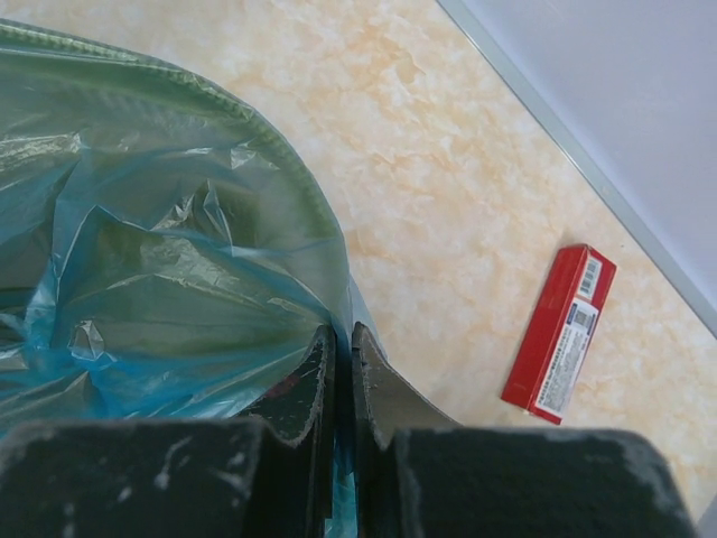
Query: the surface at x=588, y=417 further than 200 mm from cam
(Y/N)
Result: Y.
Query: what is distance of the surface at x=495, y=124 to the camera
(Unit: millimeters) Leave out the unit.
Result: 491
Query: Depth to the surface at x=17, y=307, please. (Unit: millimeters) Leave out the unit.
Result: 225
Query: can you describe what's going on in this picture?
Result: a black gripper is at the edge of a round green bin lined with a see-through blue-green plastic bag. the bin is on a beige marble-look surface, and a small box with a printed label lies off to the right. a pale panel with a grey edge runs across the top right corner.
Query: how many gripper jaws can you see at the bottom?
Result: two jaws
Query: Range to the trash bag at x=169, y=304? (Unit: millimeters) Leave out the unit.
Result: 215
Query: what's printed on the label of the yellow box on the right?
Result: the box is actually red, and its white label has barcodes and small print on it.
